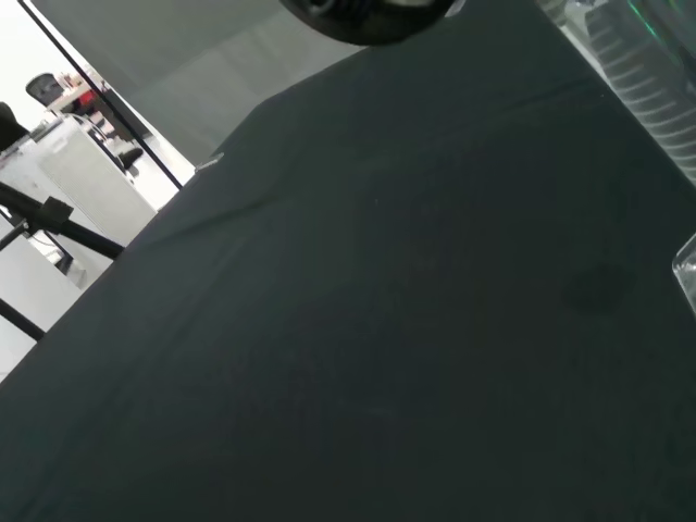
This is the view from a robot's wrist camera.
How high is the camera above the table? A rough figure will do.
18 cm
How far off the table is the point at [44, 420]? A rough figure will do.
0 cm
